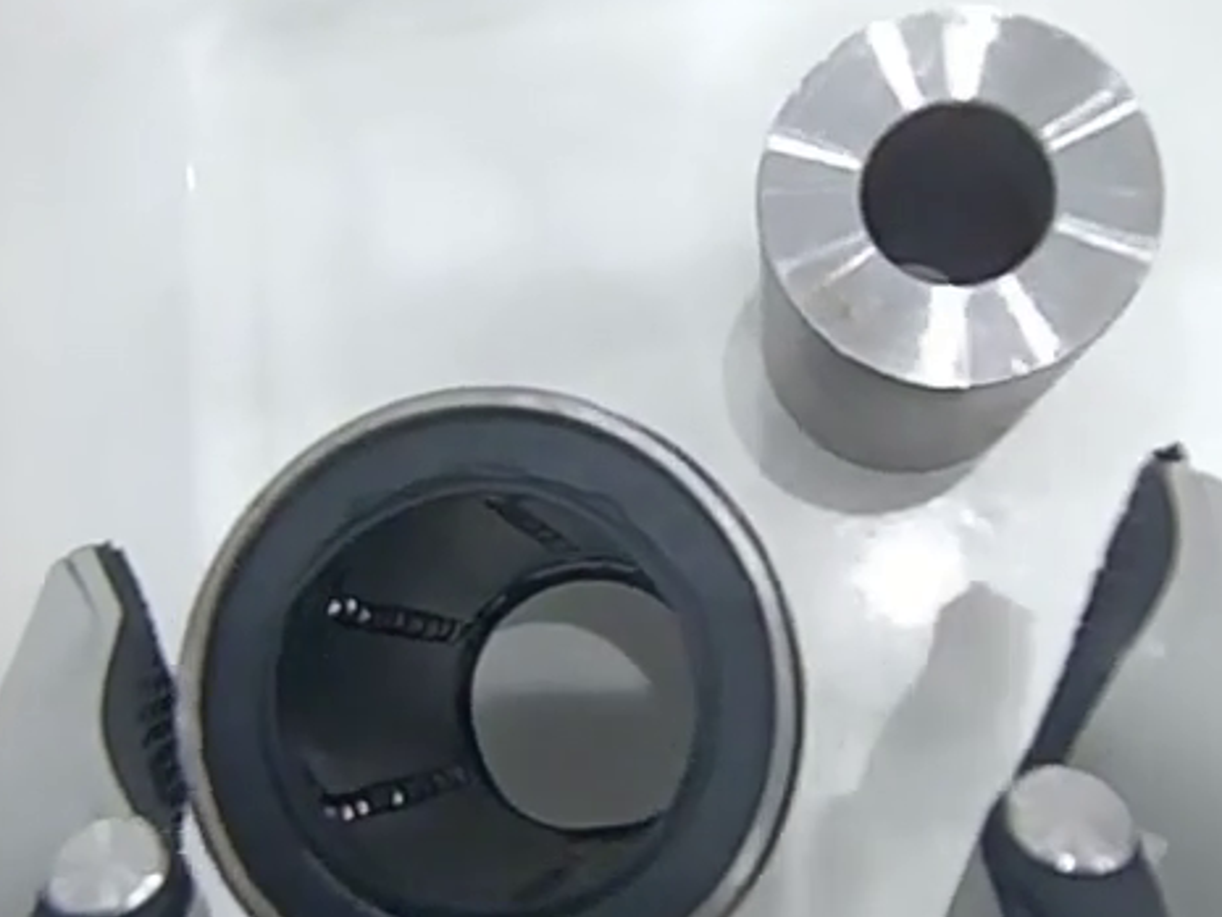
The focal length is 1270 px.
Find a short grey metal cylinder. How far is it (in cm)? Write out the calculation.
Location: (960, 179)
Edge pixels: (797, 89), (1070, 362)
Apparent size = √((1070 − 797)² + (362 − 89)²) = 386 px
True size ≈ 3.7 cm
Distance from the camera = focal length × true size / apparent size = 1270 × 3.7 / 386 = 12.2 cm
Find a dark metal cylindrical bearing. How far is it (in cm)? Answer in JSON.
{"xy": [495, 681], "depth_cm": 16.5}
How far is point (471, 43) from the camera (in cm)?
18.1
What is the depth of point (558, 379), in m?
0.175
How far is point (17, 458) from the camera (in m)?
0.177
